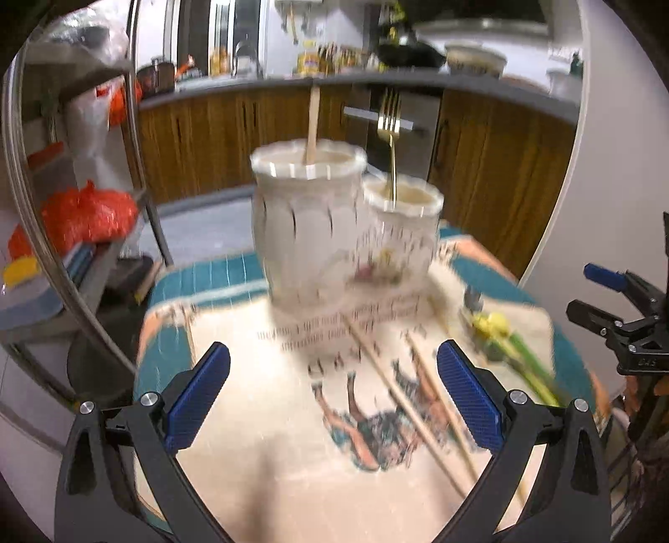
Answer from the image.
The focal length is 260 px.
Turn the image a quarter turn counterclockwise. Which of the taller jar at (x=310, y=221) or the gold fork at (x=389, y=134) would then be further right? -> the taller jar
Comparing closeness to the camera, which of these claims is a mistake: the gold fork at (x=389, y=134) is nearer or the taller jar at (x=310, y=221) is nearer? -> the gold fork is nearer
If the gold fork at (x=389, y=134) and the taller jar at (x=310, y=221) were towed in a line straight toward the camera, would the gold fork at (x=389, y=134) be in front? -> no
